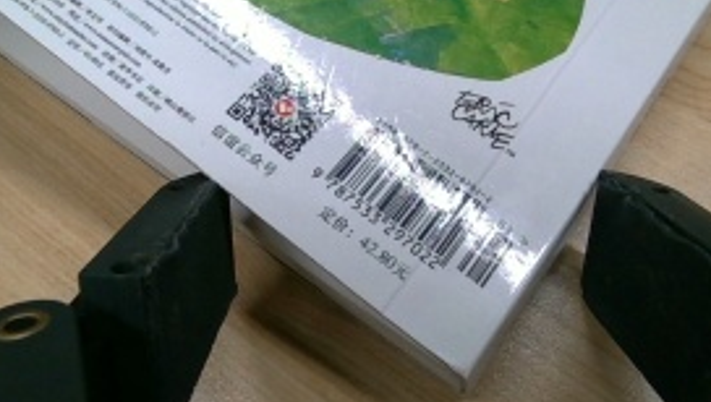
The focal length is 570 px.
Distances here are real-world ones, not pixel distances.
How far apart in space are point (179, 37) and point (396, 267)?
5.8cm

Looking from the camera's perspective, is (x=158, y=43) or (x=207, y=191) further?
(x=158, y=43)

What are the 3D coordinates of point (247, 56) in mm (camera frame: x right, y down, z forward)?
(-20, -27, 104)

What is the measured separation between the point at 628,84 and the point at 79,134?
121 millimetres

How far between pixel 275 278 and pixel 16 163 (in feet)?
0.238

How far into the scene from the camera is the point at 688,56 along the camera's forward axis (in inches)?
4.90

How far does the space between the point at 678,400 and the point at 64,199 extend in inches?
4.85

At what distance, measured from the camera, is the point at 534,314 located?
0.338ft

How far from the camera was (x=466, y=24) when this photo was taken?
10.7 cm

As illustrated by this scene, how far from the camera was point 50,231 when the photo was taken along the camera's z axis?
125 mm

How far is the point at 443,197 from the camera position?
96mm

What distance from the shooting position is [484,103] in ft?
0.334

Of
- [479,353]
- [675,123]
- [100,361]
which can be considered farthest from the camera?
[675,123]

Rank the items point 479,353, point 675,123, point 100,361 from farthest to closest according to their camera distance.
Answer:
point 675,123 → point 479,353 → point 100,361

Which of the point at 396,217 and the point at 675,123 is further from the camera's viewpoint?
the point at 675,123

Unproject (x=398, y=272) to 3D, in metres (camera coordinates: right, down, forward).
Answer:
(0.007, 0.011, 0.091)

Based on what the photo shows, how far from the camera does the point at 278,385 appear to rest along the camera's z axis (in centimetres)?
10.2

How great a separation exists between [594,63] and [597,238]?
38 millimetres

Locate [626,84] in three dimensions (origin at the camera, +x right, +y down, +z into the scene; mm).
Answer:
(50, -22, 104)

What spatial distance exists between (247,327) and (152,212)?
0.124 feet

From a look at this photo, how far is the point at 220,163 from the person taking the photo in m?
0.090

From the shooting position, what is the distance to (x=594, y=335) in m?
0.100

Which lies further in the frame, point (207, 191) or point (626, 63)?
point (626, 63)
